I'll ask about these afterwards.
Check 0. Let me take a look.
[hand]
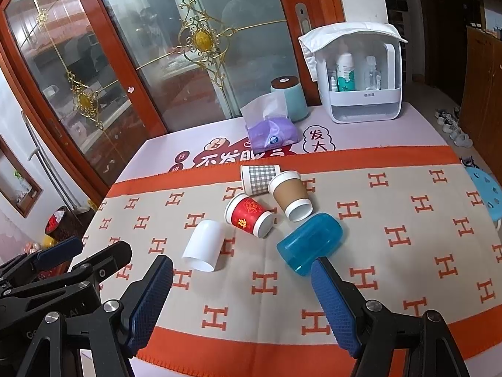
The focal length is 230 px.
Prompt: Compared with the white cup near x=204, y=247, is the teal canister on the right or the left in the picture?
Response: Right

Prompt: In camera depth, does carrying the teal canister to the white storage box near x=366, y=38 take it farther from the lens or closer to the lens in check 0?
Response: Closer

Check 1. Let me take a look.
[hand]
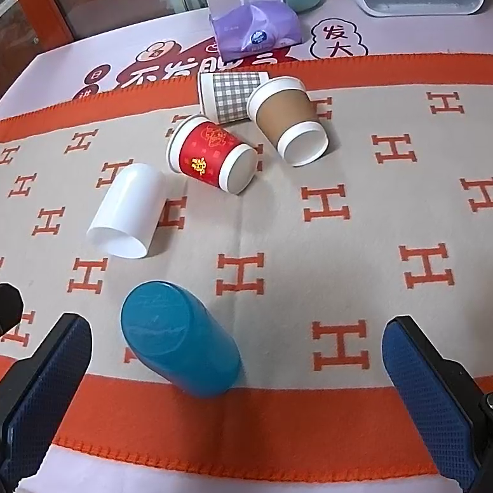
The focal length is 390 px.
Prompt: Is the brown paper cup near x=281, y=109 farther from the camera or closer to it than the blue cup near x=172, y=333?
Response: Farther

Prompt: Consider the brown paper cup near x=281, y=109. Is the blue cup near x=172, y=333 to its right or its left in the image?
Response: Left

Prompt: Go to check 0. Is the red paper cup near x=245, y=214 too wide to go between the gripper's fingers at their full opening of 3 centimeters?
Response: Yep

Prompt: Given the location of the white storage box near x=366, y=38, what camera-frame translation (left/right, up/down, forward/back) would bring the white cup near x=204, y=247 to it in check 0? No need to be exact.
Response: 43 centimeters right; 55 centimeters up; 1 centimeter forward

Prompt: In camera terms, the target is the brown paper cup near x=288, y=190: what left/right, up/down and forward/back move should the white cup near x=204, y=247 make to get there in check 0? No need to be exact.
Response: 17 centimeters right; 11 centimeters up; 2 centimeters forward

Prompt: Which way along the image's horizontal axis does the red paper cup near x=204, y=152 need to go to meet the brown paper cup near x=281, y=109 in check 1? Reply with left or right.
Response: Right

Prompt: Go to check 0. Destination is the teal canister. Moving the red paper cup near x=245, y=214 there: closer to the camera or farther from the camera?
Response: Farther

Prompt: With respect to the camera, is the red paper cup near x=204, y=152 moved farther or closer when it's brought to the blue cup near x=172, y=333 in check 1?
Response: Closer

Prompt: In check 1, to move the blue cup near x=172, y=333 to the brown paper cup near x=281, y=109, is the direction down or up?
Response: Up

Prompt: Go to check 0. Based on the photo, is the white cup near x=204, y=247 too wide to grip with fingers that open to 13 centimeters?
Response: Nope

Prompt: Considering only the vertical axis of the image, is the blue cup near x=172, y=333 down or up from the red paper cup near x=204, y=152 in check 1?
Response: Down

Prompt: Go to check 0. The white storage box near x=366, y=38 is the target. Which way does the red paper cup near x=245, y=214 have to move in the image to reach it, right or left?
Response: Right

